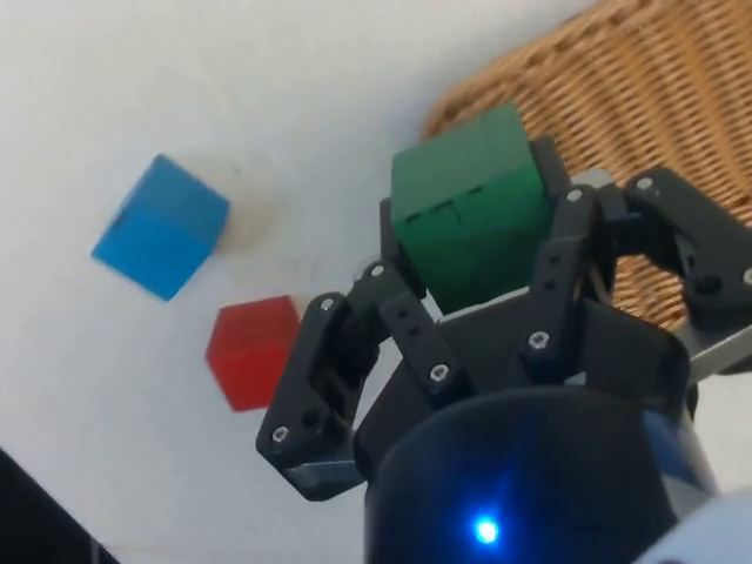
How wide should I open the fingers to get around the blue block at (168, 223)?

About 0.050 m

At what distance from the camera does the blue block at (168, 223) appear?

About 0.375 m

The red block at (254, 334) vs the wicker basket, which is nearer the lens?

The wicker basket

